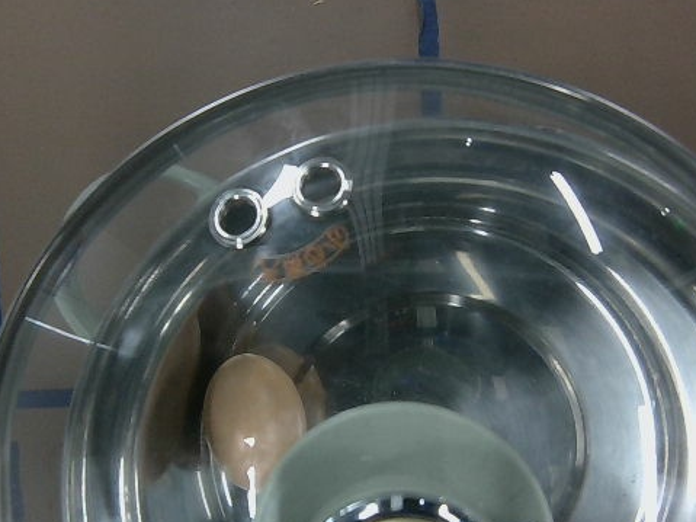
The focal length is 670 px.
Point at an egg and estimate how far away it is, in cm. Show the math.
Position in the image: (253, 409)
Endpoints: (215, 459), (284, 371)
Apparent span = √((284 - 215)² + (459 - 371)²) = 112 px
True span ≈ 4.4 cm
Depth = focal length · true span / apparent span = 670 · 4.4 / 112 = 26.3 cm
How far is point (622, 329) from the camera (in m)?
0.24
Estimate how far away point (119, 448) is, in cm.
22.9
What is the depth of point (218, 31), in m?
0.34
